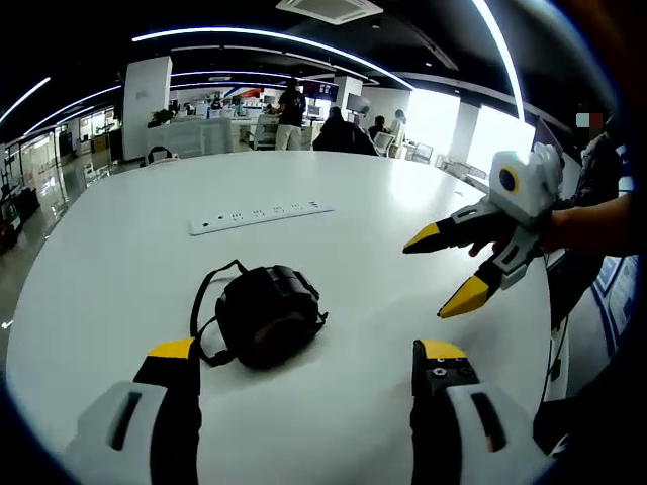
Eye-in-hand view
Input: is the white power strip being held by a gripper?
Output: No, it's lying on the table.
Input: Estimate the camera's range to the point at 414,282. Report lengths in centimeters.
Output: 31.0 centimetres
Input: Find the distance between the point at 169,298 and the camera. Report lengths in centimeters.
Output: 21.2 centimetres
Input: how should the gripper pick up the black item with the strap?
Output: Close the jaws around its main body and keep the loose strap from snagging.
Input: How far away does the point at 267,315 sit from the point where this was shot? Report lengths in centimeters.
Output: 14.5 centimetres
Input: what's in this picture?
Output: A white table in an open office with a black strapped item and a white power strip on it, a hand-held gripper with yellow tips reaching in from the right, and people in the background.
